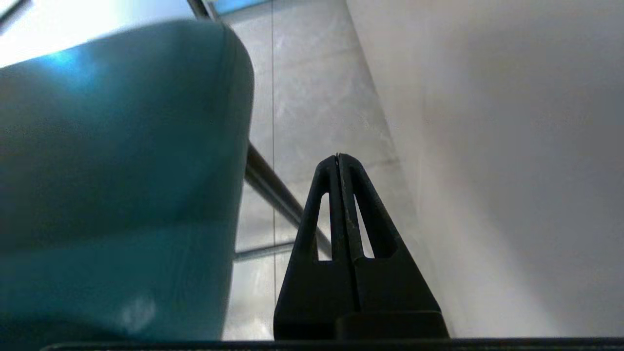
**What's the range from the camera to the pale grey side panel seen at [511, 146]? Give it in mm.**
209 mm

**depth of the spot at pixel [553, 236]
Give it in mm.**
183 mm

**What is the direct line distance between the pale grey side panel seen at [511, 146] and the spot at pixel [303, 35]? Give it in mm.**
1353 mm

